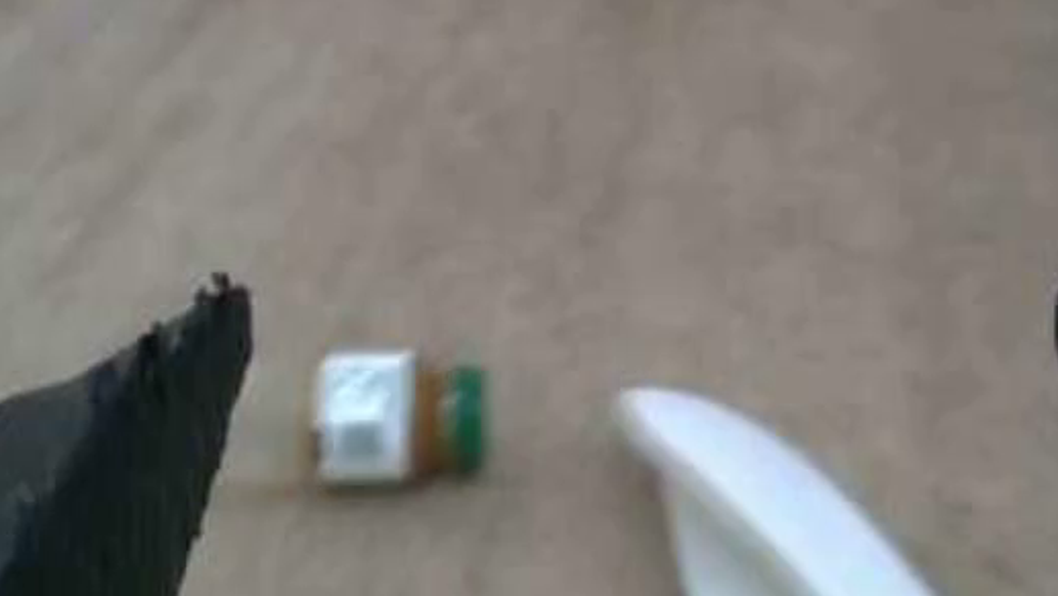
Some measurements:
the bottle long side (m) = 0.091
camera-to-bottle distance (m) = 0.509
